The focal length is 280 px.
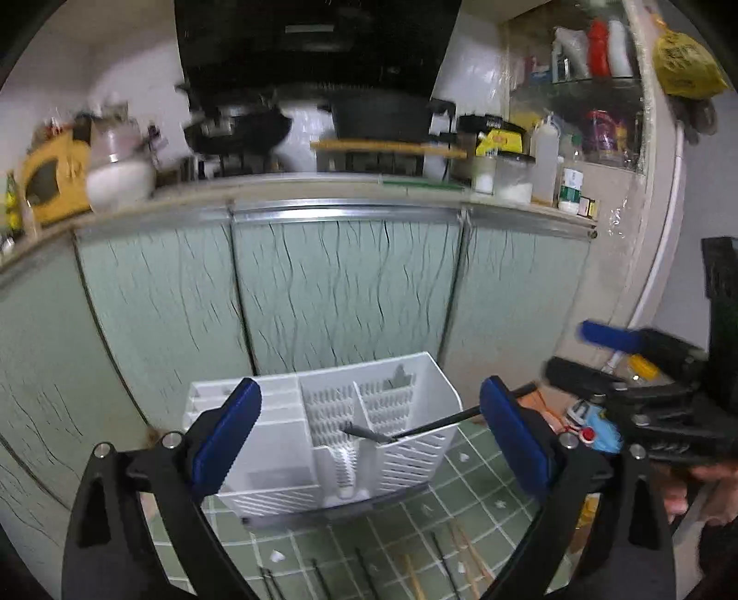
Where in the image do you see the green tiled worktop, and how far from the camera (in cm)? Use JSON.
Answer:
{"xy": [479, 498], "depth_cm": 30.1}

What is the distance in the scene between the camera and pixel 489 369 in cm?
73.0

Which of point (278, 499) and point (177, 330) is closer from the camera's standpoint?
point (278, 499)

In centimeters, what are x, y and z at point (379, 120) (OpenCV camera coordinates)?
(2.9, -47.1, 61.1)

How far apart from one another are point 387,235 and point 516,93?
0.984m

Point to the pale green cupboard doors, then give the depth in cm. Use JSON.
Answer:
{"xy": [341, 286], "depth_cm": 56.3}

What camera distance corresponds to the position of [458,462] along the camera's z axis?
360mm

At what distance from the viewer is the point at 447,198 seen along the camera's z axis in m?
0.509

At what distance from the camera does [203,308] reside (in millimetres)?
531

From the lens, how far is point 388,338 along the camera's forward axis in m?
0.638

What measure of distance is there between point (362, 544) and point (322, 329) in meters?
0.434

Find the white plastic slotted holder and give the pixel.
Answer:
(332,443)

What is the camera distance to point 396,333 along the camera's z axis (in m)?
0.635

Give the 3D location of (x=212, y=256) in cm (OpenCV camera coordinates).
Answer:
(-30.1, -9.6, 48.6)

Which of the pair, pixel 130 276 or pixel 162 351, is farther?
pixel 162 351

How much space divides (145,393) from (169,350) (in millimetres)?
231

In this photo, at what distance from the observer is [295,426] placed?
20.4 cm

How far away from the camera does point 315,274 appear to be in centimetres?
54.2

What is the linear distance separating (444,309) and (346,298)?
223 millimetres

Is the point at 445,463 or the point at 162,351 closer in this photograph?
the point at 445,463
